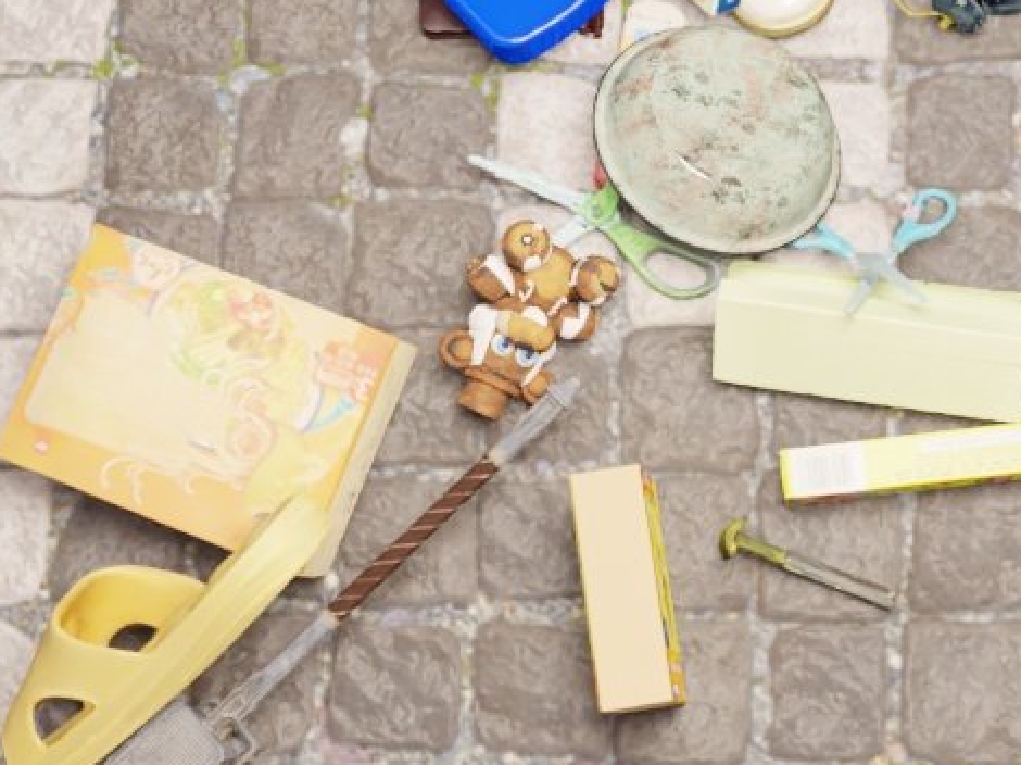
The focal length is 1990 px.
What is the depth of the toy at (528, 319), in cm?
117.3
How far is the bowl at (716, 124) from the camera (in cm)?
118.6
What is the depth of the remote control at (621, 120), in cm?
123.7
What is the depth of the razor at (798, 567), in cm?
114.3
